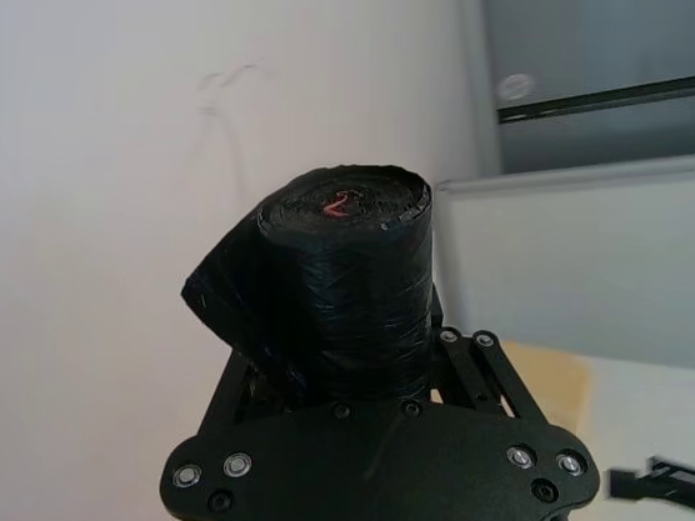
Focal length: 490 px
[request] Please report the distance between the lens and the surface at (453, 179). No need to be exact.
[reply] About 82cm
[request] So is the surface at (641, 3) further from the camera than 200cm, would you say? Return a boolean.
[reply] False
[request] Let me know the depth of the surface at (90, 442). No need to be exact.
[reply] About 37cm
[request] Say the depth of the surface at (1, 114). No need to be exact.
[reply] About 30cm
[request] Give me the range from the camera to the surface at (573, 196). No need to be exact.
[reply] About 73cm
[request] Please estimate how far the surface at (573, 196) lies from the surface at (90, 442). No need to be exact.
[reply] About 68cm
